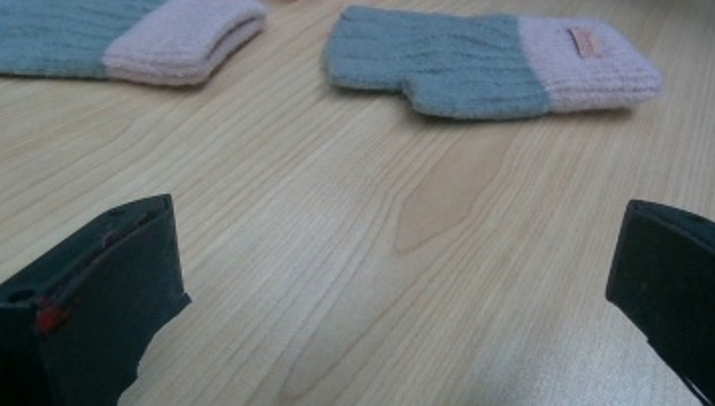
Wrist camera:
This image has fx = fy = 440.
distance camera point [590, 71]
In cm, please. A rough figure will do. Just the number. 20
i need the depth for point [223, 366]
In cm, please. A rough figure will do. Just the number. 12
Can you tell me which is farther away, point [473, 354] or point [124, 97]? point [124, 97]
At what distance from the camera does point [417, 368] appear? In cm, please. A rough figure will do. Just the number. 12
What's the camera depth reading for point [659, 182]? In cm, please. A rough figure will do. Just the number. 18
